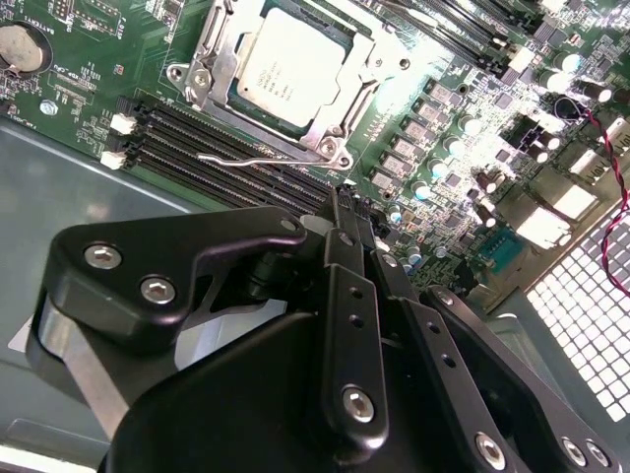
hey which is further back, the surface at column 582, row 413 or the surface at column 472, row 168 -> The surface at column 472, row 168.
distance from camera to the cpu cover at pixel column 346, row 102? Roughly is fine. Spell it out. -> Nineteen centimetres.
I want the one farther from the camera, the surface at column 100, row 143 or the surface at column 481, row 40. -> The surface at column 100, row 143.
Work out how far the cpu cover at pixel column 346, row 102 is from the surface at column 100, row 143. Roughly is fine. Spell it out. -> Thirteen centimetres.
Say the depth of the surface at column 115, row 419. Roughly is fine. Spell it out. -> Six centimetres.
